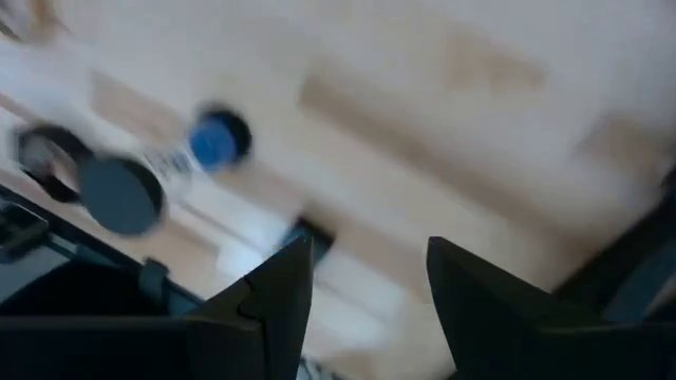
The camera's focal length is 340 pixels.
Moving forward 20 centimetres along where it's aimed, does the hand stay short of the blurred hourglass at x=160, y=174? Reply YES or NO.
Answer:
NO.
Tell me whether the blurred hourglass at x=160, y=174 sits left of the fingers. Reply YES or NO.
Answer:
YES.
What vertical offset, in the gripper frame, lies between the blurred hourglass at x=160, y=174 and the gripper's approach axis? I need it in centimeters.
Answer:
up by 0.4
